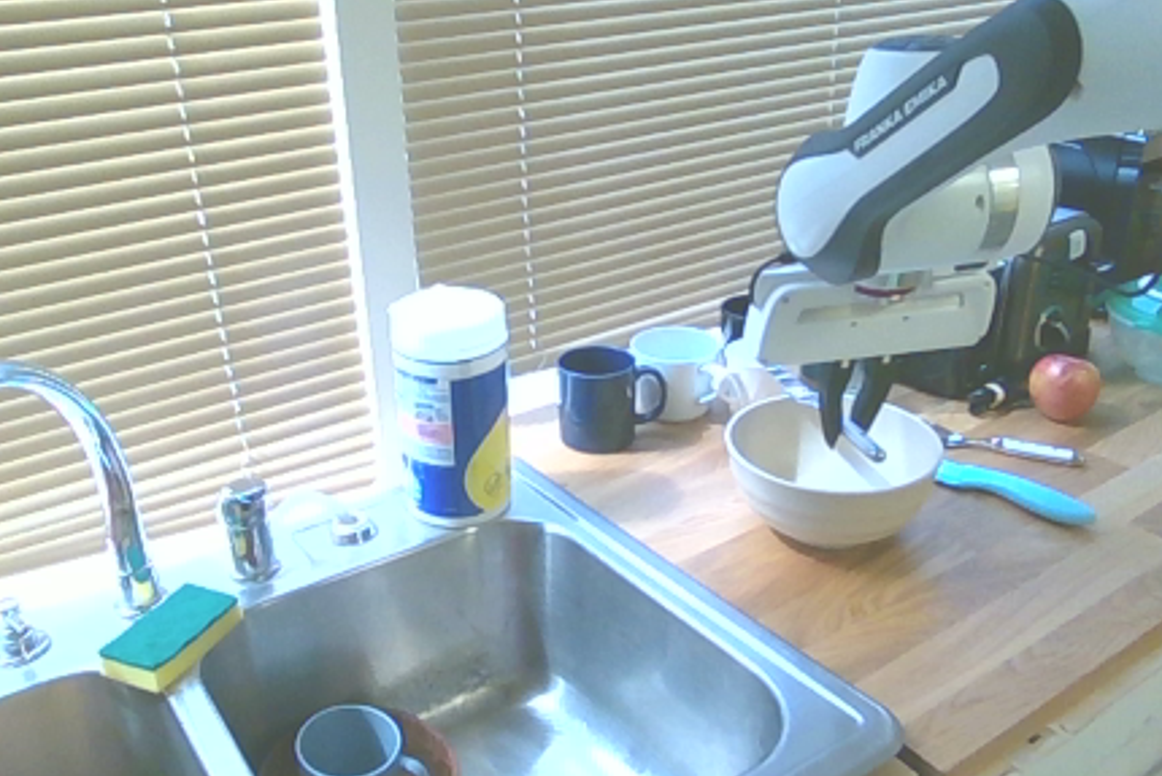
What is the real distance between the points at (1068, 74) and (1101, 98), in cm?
1.9
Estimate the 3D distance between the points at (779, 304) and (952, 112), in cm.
28.1
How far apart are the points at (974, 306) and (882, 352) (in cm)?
7.9
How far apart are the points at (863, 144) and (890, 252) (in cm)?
8.1
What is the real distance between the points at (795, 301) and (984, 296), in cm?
15.5
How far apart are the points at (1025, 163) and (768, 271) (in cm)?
20.4
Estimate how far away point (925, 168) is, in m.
0.581
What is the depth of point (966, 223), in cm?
66.8
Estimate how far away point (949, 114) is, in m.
0.559
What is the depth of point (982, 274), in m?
0.828
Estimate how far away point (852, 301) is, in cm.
83.7
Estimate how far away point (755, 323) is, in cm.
84.2
